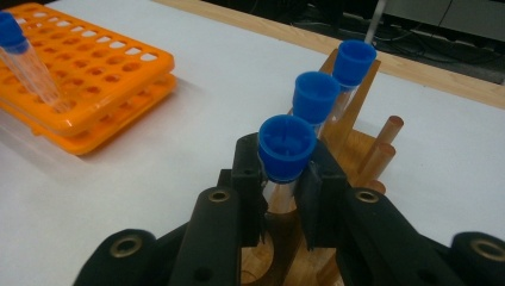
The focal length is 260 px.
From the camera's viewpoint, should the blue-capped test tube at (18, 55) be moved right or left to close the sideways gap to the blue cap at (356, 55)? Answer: right
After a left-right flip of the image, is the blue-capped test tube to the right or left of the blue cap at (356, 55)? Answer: right
